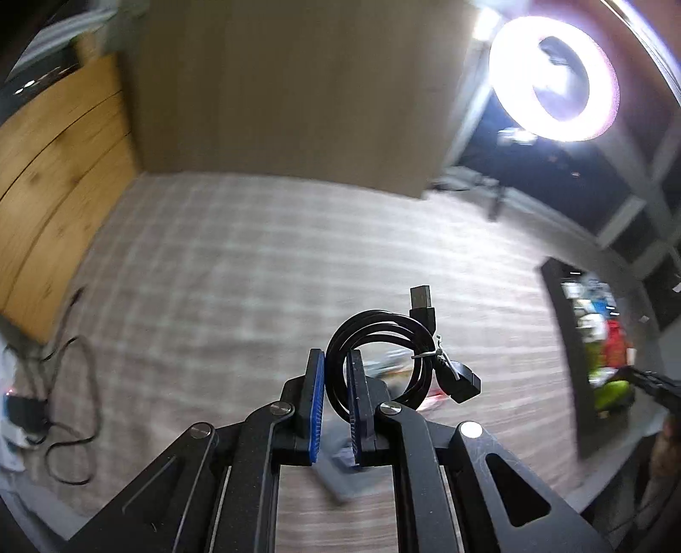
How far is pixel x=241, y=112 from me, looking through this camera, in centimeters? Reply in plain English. Pixel x=241, y=112 appears at a camera distance of 29.1 cm.
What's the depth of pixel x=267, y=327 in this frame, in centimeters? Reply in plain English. The camera is separated from pixel x=267, y=327 by 26.0 cm.
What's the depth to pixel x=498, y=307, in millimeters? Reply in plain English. Looking through the camera, pixel x=498, y=307 is about 338 mm away.
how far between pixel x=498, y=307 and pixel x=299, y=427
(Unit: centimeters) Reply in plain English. The real-world distance between pixel x=498, y=307 and pixel x=299, y=427 is approximately 36.7 cm.
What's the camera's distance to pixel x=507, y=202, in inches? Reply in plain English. The estimated depth of pixel x=507, y=202 from the camera is 21.2 in.
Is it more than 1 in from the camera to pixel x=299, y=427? yes
